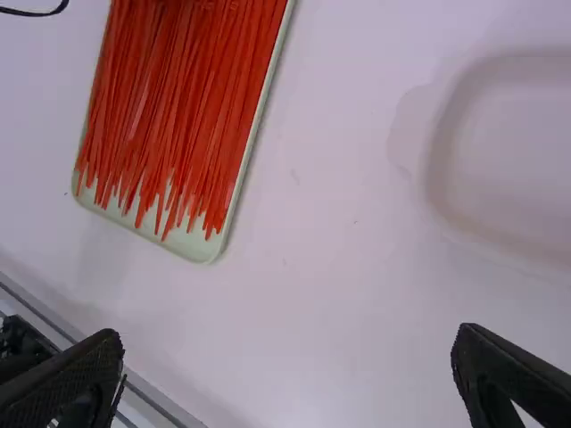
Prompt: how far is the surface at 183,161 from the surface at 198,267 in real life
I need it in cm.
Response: 11.9 cm

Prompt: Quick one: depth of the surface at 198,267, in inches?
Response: 15.1 in

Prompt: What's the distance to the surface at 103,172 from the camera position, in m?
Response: 0.451 m

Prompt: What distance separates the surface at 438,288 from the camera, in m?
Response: 0.276 m

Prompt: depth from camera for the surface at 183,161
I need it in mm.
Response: 390 mm

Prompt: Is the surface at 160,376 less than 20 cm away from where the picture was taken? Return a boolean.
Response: false

